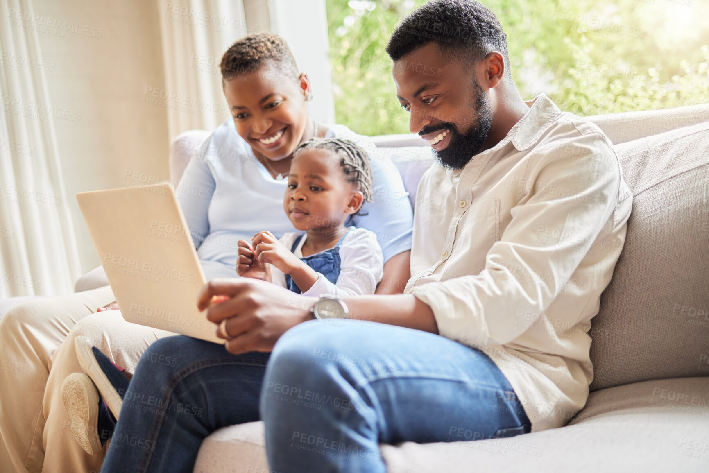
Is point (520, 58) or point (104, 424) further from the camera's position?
point (520, 58)

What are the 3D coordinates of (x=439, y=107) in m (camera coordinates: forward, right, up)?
(1.07, 0.18, 0.28)

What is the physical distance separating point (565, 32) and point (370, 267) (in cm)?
189

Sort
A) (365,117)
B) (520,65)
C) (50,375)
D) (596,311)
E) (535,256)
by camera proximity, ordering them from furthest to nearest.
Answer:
(365,117), (520,65), (50,375), (596,311), (535,256)

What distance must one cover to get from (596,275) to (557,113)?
36 cm

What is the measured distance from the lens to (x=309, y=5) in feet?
7.93

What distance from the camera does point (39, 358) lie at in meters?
1.32

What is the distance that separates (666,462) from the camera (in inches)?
27.2

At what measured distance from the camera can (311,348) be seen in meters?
0.68

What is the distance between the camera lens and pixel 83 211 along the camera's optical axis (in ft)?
3.21

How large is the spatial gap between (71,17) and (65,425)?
8.05 ft

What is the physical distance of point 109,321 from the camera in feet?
4.06

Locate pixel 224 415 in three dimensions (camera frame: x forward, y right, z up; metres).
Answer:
(0.92, -0.24, -0.33)

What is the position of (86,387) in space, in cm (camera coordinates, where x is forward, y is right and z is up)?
(106, -57, -32)

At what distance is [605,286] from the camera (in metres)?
0.98

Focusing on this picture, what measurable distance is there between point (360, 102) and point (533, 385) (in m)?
2.45

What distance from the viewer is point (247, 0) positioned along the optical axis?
2490mm

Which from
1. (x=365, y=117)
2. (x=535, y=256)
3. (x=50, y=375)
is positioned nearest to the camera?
(x=535, y=256)

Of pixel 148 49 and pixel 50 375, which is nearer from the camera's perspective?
pixel 50 375

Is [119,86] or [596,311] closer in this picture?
[596,311]

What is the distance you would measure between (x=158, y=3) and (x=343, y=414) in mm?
2687

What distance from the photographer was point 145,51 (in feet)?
9.28

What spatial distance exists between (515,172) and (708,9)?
5.90 feet
